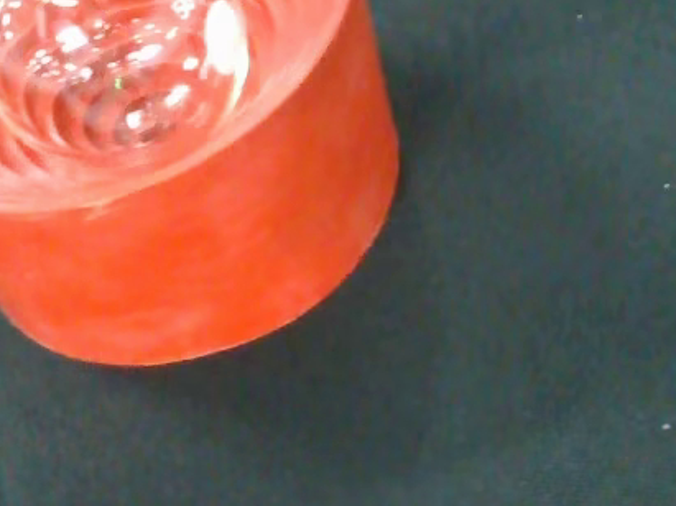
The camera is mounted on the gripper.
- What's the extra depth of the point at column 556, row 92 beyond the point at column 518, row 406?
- around 1.6 inches
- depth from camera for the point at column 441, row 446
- around 6.7 inches
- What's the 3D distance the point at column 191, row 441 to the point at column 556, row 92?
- around 4.1 inches
